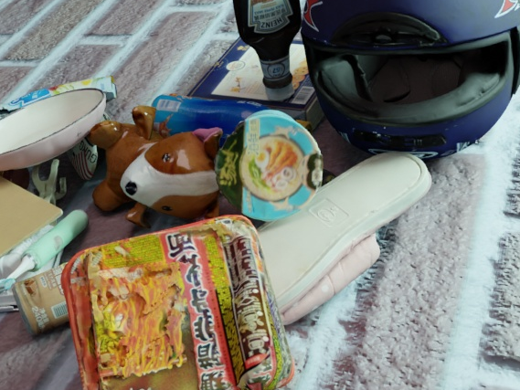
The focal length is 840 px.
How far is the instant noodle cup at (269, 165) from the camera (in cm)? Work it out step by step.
Edges: (269, 109), (269, 221)
Physical size: about 12.1 cm
Apparent size = 221 - 109 = 112 px
Depth = focal length * physical size / apparent size = 840 * 12.1 / 112 = 90.8 cm
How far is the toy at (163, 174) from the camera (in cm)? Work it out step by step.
Edges: (87, 138), (221, 138)
Physical size: about 15.5 cm
Apparent size = 221 - 87 = 134 px
Depth = focal length * physical size / apparent size = 840 * 15.5 / 134 = 97.2 cm
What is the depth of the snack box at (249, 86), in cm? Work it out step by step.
Edges: (194, 85), (322, 119)
Physical size: about 18.3 cm
Apparent size = sqrt((322 - 194)^2 + (119 - 85)^2) = 132 px
Depth = focal length * physical size / apparent size = 840 * 18.3 / 132 = 116.5 cm
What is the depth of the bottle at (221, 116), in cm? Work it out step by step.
Edges: (153, 99), (274, 109)
Physical size: about 15.7 cm
Apparent size = sqrt((274 - 153)^2 + (109 - 99)^2) = 121 px
Depth = focal length * physical size / apparent size = 840 * 15.7 / 121 = 109.0 cm
